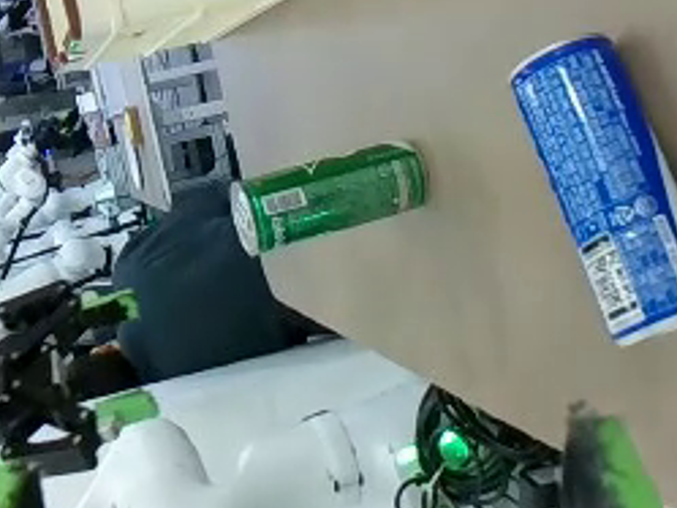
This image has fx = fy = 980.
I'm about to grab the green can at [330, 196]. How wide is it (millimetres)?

49

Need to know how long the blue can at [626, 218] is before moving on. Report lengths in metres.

0.132

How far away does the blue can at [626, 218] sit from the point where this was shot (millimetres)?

398

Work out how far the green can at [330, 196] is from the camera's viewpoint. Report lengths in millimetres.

680

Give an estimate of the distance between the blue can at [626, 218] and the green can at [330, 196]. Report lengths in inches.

12.1

